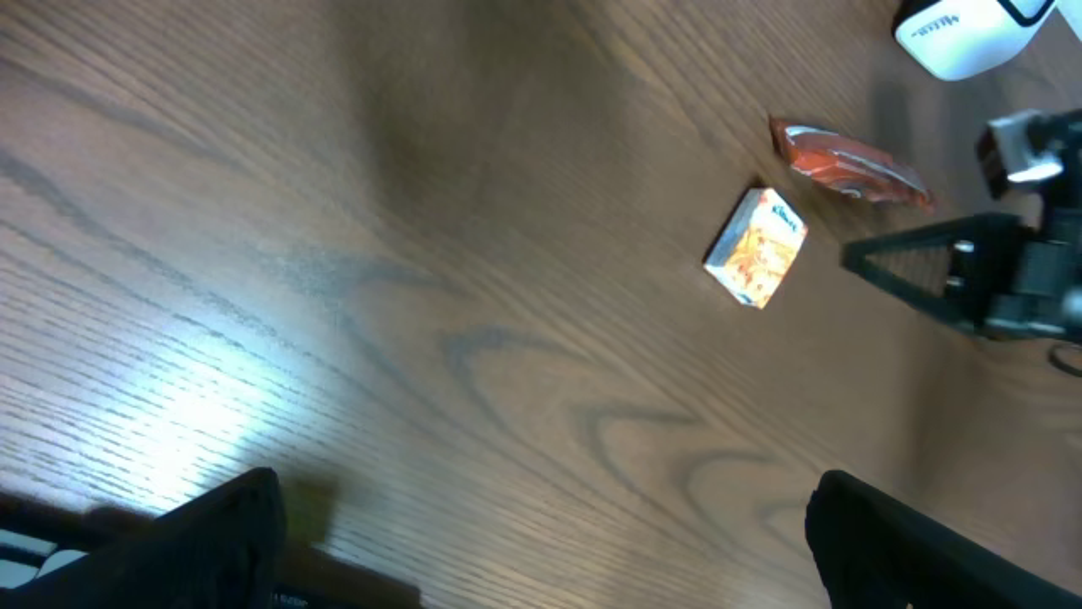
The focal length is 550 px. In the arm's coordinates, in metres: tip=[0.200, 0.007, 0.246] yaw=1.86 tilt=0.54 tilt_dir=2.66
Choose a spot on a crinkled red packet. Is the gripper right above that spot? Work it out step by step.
Crinkled red packet: at (839, 161)
Spot straight below the gripper: (378, 329)
Offset right in the image ~ 0.345 m
Offset up in the image ~ 0.123 m
Image right, in the arm's axes = (cos(yaw), sin(yaw)) = (cos(1.86), sin(1.86)) = (-0.285, 0.958)
Image up, in the arm's axes = (-sin(yaw), cos(yaw)) = (-0.958, -0.285)
Move = offset right * image right + offset up * image up = 0.345 * (-0.285, 0.958) + 0.123 * (-0.958, -0.285) = (-0.216, 0.295) m
Goal = tip + move = (0.200, 0.007) + (-0.216, 0.295) = (-0.016, 0.302) m
Length of the move = sqrt((-0.216)**2 + 0.295**2) = 0.366 m
Lined up (within 0.02 m)? 0.366 >= 0.02, so no
